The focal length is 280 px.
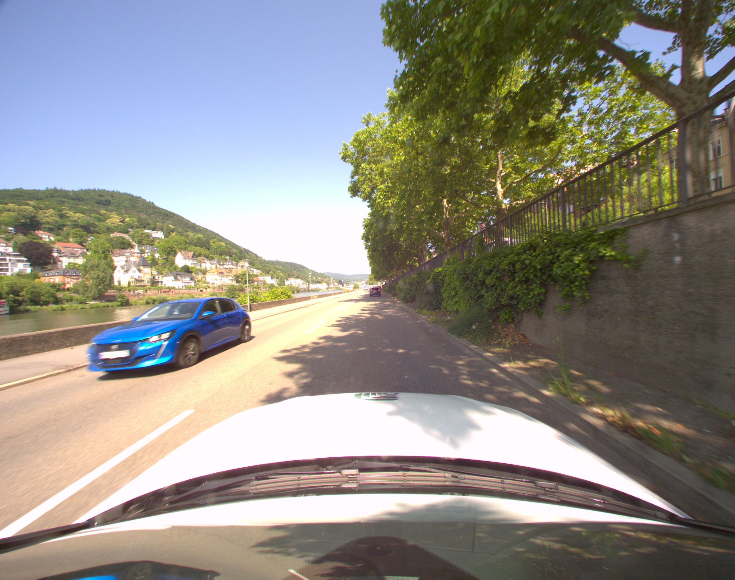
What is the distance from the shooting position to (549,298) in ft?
17.9

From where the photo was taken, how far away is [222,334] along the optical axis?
7.01 metres

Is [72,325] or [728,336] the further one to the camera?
[72,325]

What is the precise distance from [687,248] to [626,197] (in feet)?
3.96

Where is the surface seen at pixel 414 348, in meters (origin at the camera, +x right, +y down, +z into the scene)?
(0.97, 1.36, 6.26)

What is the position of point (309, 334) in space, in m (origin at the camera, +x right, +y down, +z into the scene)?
(-1.92, 1.39, 8.39)

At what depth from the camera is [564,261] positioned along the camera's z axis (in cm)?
453

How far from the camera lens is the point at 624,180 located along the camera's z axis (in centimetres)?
394

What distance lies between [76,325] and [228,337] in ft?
17.8

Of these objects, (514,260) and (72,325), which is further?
(72,325)

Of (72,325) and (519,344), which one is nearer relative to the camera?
(519,344)

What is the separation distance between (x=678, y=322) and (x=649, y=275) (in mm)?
627

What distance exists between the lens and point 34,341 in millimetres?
7872

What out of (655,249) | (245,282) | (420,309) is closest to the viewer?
(655,249)

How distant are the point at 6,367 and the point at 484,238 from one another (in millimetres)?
12616

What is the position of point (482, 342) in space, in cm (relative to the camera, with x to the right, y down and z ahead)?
(236, 114, 588)

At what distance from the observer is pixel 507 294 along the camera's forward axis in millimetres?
6452

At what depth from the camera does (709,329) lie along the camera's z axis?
9.30ft

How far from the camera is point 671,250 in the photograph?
3181 millimetres

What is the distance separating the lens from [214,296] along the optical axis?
7.80 m

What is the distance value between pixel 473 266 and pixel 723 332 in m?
4.91

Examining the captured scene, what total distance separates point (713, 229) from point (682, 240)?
0.94 ft

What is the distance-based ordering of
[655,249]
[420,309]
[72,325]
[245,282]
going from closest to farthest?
[655,249], [72,325], [420,309], [245,282]
